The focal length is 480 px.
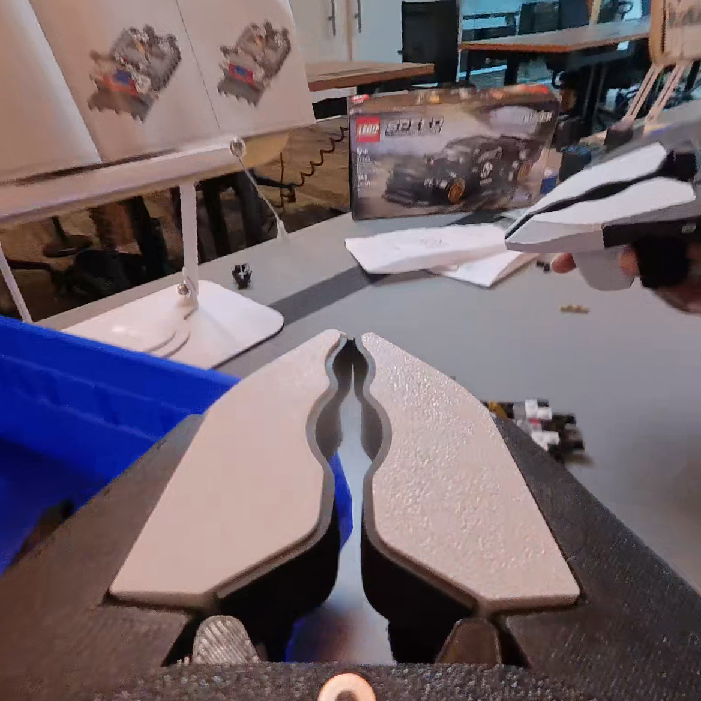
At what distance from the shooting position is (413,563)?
6.6 centimetres

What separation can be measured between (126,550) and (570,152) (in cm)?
90.4

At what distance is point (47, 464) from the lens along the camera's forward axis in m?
0.32

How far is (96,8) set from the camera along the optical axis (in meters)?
0.31

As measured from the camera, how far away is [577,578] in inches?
2.52

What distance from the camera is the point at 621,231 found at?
9.61 inches

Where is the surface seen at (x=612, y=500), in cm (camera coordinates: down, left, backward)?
(8.9, -15.3, -27.5)

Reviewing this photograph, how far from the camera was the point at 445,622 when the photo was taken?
0.211 feet

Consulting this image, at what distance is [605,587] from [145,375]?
22.9 cm

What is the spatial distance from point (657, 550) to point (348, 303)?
333mm

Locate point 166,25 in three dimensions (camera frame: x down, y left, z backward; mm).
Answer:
(-214, 122, -335)

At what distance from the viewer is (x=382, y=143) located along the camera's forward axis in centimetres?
62.7

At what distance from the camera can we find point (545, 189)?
2.589 feet
